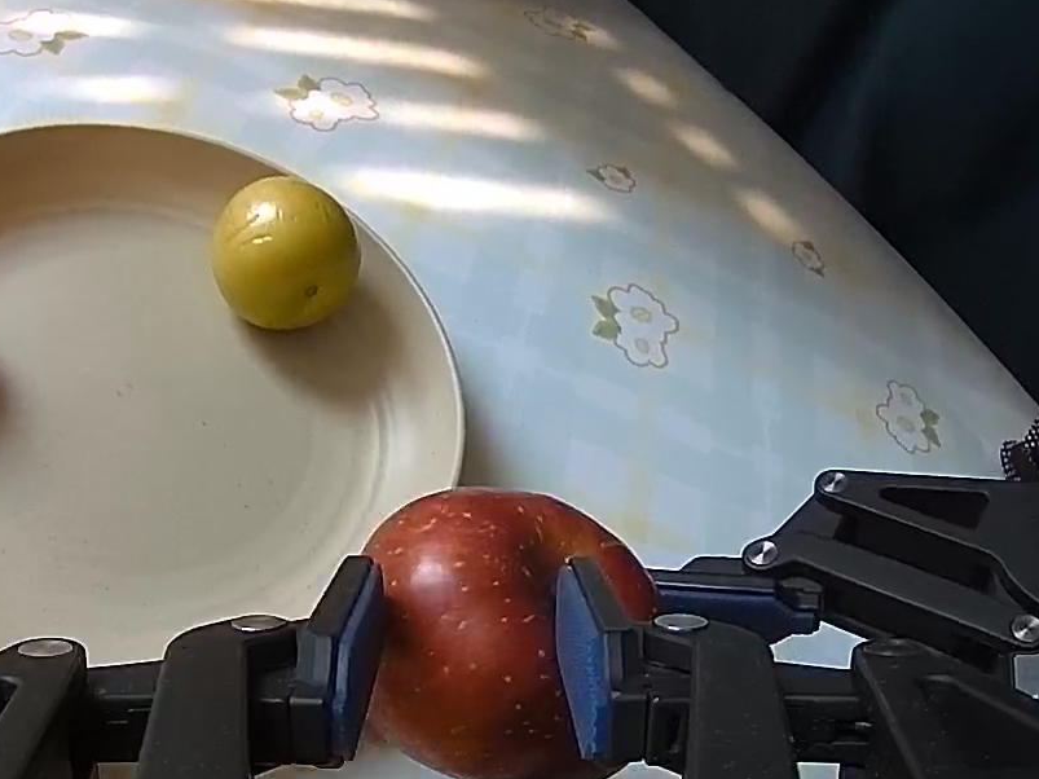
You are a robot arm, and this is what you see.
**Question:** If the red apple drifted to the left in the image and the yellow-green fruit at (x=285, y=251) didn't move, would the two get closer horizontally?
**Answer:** Yes.

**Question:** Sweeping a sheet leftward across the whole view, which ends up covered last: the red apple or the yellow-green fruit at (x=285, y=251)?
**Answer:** The yellow-green fruit.

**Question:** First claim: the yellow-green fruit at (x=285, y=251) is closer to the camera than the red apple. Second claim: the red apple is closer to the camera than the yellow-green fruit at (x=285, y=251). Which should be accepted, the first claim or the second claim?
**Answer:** The second claim.

